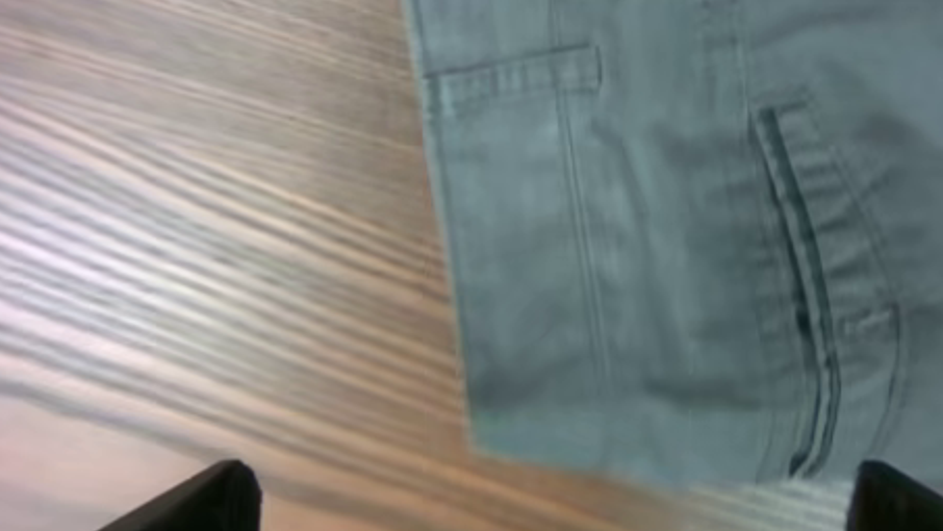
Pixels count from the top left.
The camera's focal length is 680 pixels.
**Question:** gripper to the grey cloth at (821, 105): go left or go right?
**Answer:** From what I can see, right.

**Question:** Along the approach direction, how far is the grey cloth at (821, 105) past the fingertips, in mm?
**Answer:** The grey cloth at (821, 105): 152mm.

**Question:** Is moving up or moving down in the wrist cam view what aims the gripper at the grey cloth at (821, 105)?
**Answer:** It's up.

